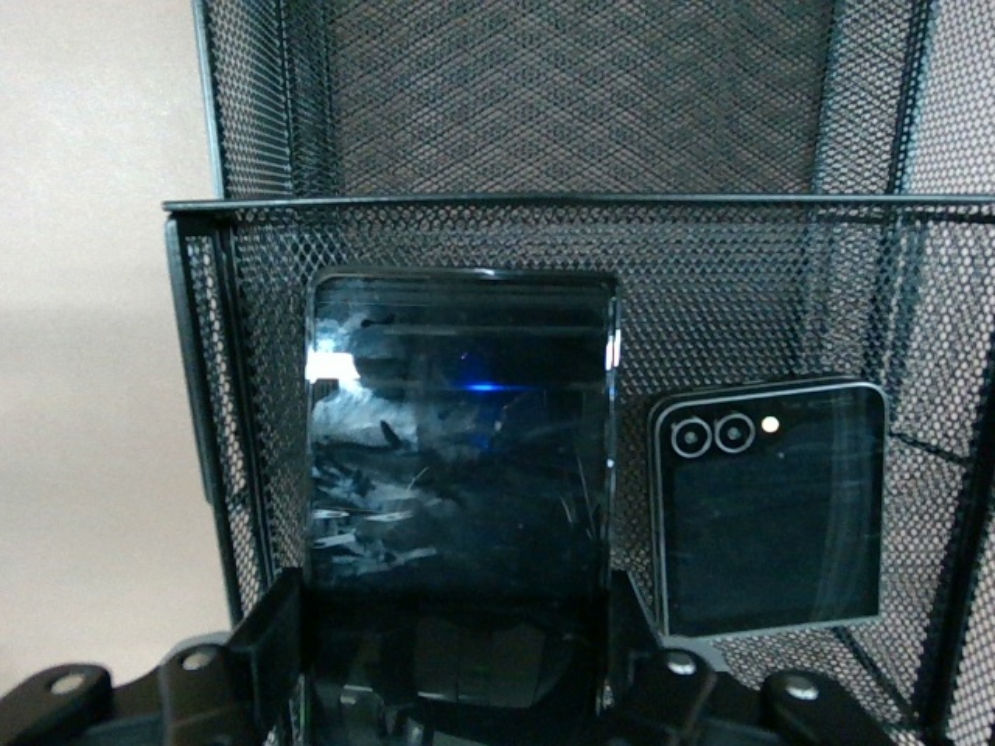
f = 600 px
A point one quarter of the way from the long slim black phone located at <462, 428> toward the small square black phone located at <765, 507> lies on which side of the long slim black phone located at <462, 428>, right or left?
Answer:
right
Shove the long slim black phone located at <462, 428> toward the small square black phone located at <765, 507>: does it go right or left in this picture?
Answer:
right
